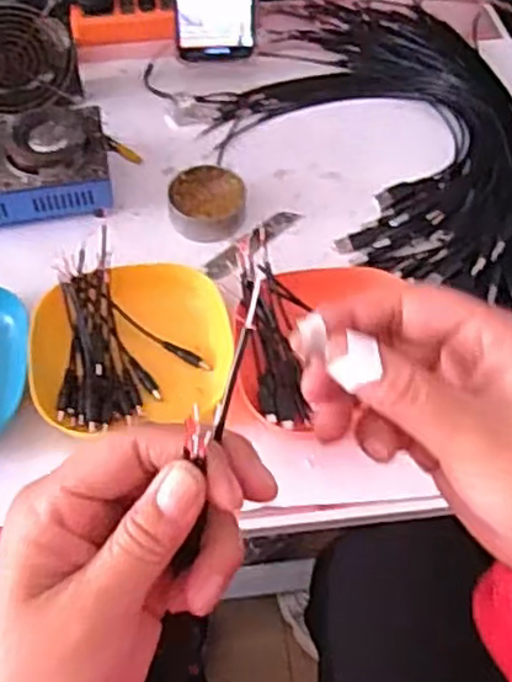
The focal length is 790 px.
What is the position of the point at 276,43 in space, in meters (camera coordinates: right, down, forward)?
(0.020, -0.295, 0.772)

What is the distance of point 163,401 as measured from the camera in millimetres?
553

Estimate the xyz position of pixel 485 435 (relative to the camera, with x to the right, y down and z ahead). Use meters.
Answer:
(0.077, 0.031, 0.267)

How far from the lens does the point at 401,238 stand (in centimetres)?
62.9

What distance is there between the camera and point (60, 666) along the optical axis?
24.8cm

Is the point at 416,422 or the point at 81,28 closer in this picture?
the point at 416,422

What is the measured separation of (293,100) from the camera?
0.751 meters

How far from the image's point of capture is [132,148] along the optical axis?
0.709m

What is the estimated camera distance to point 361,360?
0.909 feet

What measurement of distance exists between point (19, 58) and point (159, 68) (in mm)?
135

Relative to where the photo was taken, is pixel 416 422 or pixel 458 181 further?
pixel 458 181

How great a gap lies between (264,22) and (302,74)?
86 millimetres

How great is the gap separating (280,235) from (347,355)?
38.3 cm

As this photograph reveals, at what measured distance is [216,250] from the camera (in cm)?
62.6

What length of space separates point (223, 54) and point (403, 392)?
22.43 inches

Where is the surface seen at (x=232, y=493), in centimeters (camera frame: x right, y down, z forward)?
(-0.8, 5.0, 26.4)

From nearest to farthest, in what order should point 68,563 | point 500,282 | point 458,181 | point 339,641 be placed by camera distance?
point 68,563, point 339,641, point 500,282, point 458,181

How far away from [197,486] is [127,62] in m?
0.657

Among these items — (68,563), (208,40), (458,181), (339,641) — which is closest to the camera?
(68,563)

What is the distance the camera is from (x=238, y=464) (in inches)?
10.77

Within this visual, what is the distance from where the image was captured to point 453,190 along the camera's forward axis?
657mm
